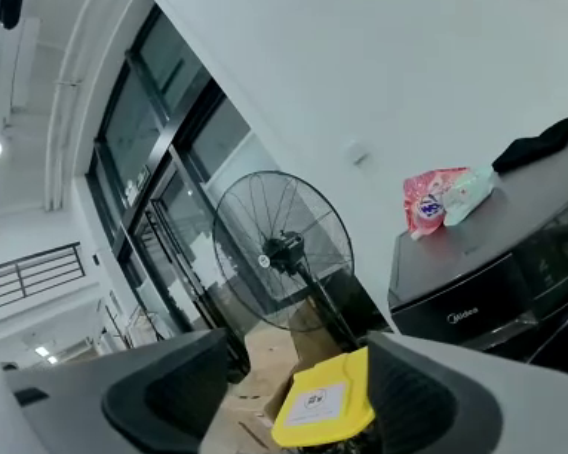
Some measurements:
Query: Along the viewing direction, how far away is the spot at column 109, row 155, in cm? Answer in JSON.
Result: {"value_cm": 312.1}
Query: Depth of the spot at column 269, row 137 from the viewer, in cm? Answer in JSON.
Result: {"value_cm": 125.2}
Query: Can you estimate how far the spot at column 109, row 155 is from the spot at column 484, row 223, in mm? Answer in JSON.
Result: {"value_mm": 4477}
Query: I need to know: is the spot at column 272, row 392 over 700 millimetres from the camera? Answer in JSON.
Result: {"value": true}
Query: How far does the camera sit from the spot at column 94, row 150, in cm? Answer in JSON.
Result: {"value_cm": 327.4}
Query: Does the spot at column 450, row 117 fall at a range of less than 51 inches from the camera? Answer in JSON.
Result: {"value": true}
